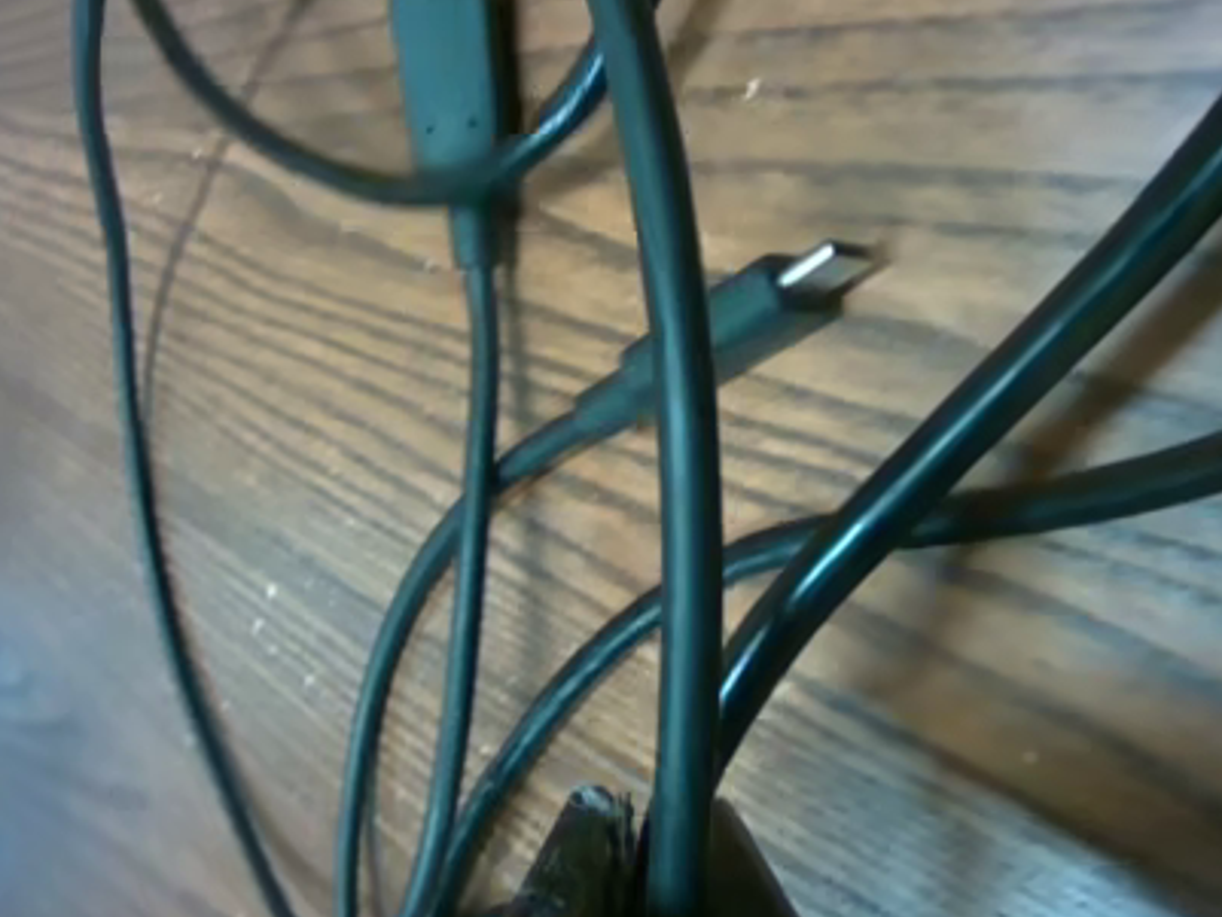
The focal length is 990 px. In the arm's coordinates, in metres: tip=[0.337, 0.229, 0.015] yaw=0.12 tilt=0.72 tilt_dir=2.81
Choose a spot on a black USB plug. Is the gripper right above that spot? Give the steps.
Black USB plug: pixel (446, 4)
Where the gripper would land: (816, 757)
Gap right in the picture ≈ -0.053 m
Gap up in the picture ≈ 0.091 m
Picture right, in the arm's axes = (cos(yaw), sin(yaw)) = (cos(0.12), sin(0.12)) = (0.993, 0.120)
Picture up, in the arm's axes = (-sin(yaw), cos(yaw)) = (-0.120, 0.993)
Move = gap right × picture right + gap up × picture up = -0.053 × (0.993, 0.120) + 0.091 × (-0.120, 0.993) = (-0.064, 0.084) m
Target = tip + move = (0.337, 0.229) + (-0.064, 0.084) = (0.273, 0.313) m
Distance to move = √((-0.064)² + 0.084²) = 0.106 m
Lined up (within 0.02 m)? 0.106 ≥ 0.02, so no
